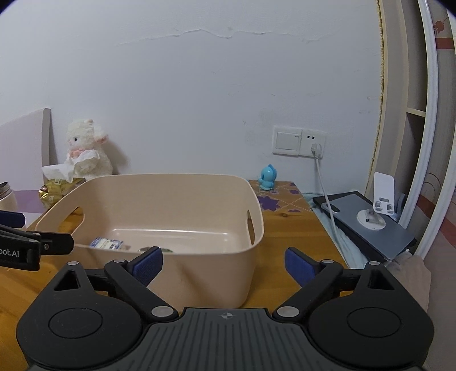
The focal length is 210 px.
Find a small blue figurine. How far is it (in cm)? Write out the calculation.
Pixel: (268, 173)
Endpoints: (264, 189), (270, 164)
Size in pixels = √((270 − 264)² + (189 − 164)²) = 26 px
True size ≈ 7.4 cm
Distance = focal length × true size / size in pixels = 210 × 7.4 / 26 = 59.8 cm
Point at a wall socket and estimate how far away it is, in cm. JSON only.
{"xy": [309, 137], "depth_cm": 60.1}
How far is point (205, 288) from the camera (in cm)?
20.6
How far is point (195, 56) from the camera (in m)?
0.50
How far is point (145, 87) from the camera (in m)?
0.53
